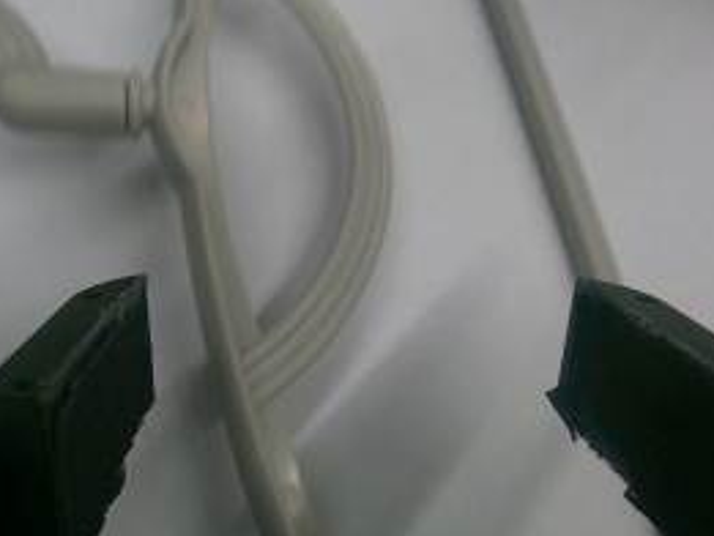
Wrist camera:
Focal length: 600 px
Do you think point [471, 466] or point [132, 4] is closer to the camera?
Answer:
Point [471, 466].
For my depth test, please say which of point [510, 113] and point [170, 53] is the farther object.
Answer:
Point [510, 113].
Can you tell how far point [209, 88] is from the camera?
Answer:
Around 14 cm.
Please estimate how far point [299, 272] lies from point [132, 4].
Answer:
Around 9 cm.
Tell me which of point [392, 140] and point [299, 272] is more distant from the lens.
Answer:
Point [392, 140].
